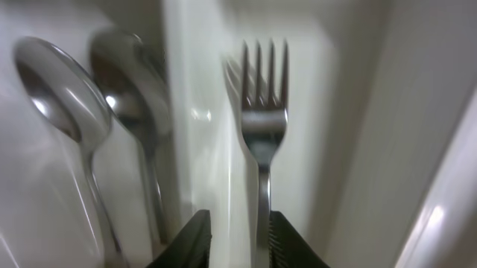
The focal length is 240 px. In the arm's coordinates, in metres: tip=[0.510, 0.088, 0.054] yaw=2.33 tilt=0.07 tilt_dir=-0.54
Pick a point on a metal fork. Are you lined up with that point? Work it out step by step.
Metal fork: pixel (264, 109)
Going straight down, the gripper lands at: (243, 147)
Offset right in the picture ≈ 0.011 m
Offset up in the picture ≈ 0.026 m
Picture right, in the arm's axes = (cos(yaw), sin(yaw)) = (cos(2.33), sin(2.33)) = (-0.688, 0.725)
Picture up, in the arm's axes = (-sin(yaw), cos(yaw)) = (-0.725, -0.688)
Move = offset right * picture right + offset up * picture up = 0.011 * (-0.688, 0.725) + 0.026 * (-0.725, -0.688) = (-0.026, -0.010) m
Target = tip + move = (0.510, 0.088) + (-0.026, -0.010) = (0.484, 0.078) m
Length of the move = sqrt((-0.026)^2 + (-0.010)^2) = 0.028 m
Lined up (within 0.02 m)? 0.028 >= 0.02, so no
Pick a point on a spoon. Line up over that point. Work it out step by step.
Spoon: pixel (63, 93)
Going straight down, the gripper lands at: (243, 147)
Offset right in the picture ≈ -0.090 m
Offset up in the picture ≈ 0.039 m
Picture right, in the arm's axes = (cos(yaw), sin(yaw)) = (cos(2.33), sin(2.33)) = (-0.688, 0.725)
Picture up, in the arm's axes = (-sin(yaw), cos(yaw)) = (-0.725, -0.688)
Move = offset right * picture right + offset up * picture up = -0.090 * (-0.688, 0.725) + 0.039 * (-0.725, -0.688) = (0.034, -0.092) m
Target = tip + move = (0.510, 0.088) + (0.034, -0.092) = (0.544, -0.004) m
Length of the move = sqrt(0.034^2 + (-0.092)^2) = 0.098 m
Lined up to begin with (within 0.02 m)? 0.098 >= 0.02, so no
